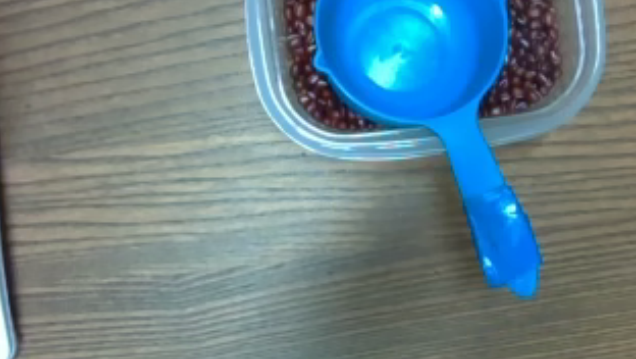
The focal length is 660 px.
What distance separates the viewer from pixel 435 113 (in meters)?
0.30

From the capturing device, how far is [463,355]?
36.7 cm

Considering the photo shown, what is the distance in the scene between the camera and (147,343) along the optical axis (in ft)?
1.23

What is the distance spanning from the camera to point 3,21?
37.8 centimetres

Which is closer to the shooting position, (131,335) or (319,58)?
(319,58)

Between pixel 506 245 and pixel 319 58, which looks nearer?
pixel 506 245

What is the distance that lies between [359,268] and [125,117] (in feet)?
0.50

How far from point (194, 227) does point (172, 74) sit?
0.278 feet

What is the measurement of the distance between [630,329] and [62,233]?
12.74 inches

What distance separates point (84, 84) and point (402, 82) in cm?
17.4

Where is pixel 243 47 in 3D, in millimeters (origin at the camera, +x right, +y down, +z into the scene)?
(-39, -72, 372)

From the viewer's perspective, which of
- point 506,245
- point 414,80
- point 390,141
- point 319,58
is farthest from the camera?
point 414,80

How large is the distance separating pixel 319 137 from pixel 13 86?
0.596 feet

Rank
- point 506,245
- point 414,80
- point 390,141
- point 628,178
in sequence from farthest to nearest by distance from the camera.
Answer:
point 628,178, point 414,80, point 390,141, point 506,245

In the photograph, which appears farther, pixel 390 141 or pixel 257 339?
pixel 257 339

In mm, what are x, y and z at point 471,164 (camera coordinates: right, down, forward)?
(67, -7, 281)

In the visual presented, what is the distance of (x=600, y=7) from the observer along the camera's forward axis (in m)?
0.29

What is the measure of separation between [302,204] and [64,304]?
0.14 meters

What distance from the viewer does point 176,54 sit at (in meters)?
0.37

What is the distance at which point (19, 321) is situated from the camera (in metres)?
0.38

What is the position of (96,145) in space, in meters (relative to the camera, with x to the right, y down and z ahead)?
(-0.118, -0.018, 0.376)

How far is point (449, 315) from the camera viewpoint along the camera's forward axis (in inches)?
14.45

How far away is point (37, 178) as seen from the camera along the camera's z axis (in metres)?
0.38
